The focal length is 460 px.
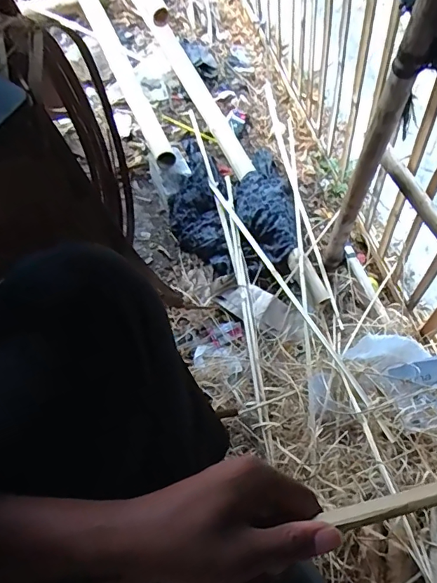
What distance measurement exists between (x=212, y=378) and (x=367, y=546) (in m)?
0.593

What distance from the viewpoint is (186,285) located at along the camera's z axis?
4.935 feet

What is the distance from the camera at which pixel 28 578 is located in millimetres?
312

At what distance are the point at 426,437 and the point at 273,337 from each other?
20.61 inches

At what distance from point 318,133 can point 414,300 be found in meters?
0.838

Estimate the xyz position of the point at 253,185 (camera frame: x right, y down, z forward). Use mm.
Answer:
(131, -331, 1568)

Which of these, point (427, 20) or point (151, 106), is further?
point (151, 106)

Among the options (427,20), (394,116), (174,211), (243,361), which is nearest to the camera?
(427,20)

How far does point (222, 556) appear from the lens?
24.7cm

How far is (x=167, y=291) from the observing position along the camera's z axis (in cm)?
73.0

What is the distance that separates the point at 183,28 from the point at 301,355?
1733 mm

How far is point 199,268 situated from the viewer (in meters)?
1.556

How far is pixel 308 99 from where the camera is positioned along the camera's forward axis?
195.6 centimetres

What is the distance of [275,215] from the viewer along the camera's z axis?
4.888 feet

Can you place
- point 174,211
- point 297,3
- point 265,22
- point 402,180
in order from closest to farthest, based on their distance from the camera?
point 402,180, point 174,211, point 297,3, point 265,22

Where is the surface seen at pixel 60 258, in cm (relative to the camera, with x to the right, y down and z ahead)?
(-13.0, -2.3, 42.7)

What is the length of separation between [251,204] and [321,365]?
590mm

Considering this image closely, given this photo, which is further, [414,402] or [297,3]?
[297,3]

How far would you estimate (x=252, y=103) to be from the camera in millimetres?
2018

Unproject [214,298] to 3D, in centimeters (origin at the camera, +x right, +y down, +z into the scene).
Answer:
(0.1, 3.2, 147.4)

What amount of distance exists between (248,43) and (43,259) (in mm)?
2154

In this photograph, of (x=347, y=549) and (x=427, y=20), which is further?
(x=347, y=549)

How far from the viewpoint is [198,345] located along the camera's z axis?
4.665 feet
